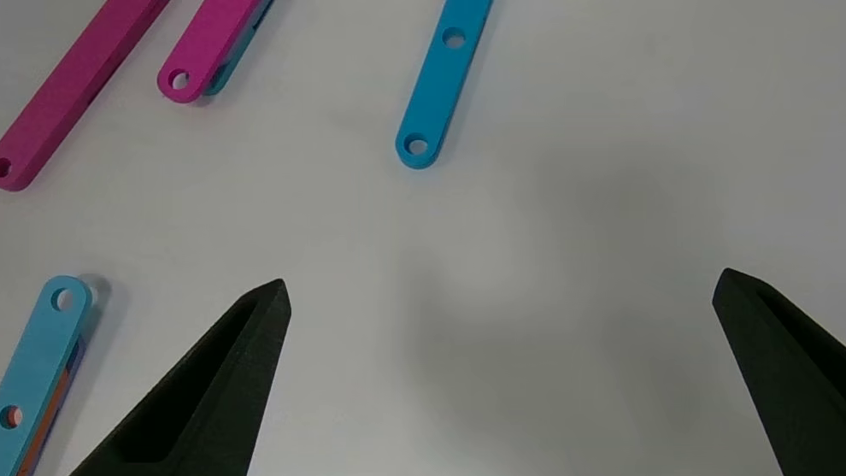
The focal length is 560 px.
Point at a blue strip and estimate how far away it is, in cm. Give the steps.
Location: (423, 131)
Edges: (420, 73), (461, 87)
Apparent size = √((461 - 420)² + (87 - 73)²) = 43 px
Physical size ≈ 1.9 cm
Distance from the camera = focal length · physical size / apparent size = 560 · 1.9 / 43 = 24.7 cm
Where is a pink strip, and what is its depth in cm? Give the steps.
Location: (50, 114)
Edges: (52, 71), (92, 101)
Apparent size = √((92 - 52)² + (101 - 71)²) = 50 px
Physical size ≈ 2.0 cm
Distance from the camera = focal length · physical size / apparent size = 560 · 2.0 / 50 = 22.4 cm
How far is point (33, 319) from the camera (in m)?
0.221
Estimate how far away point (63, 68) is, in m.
0.241
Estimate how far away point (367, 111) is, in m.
0.239
